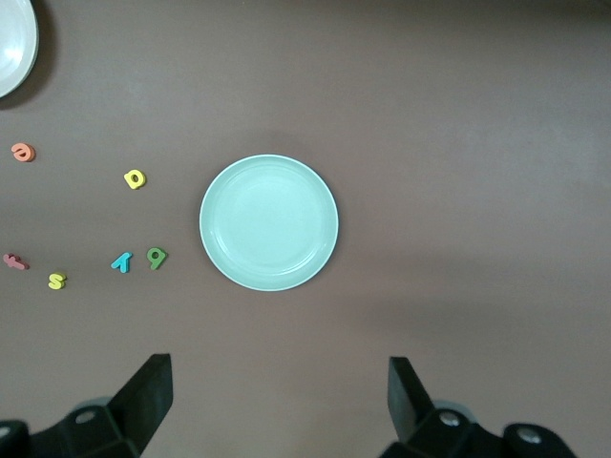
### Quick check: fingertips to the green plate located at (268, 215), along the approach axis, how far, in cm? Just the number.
39.3

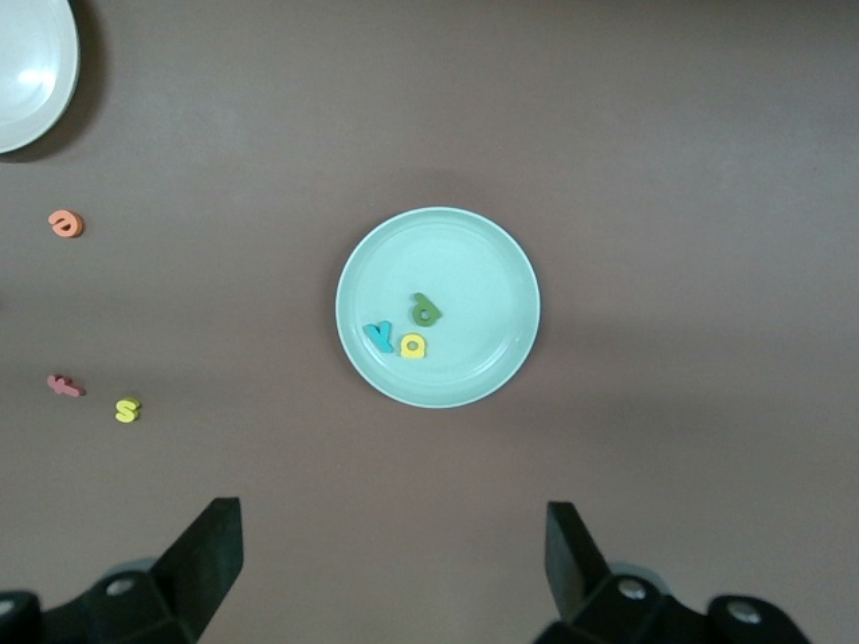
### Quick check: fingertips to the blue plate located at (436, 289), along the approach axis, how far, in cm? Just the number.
36.6

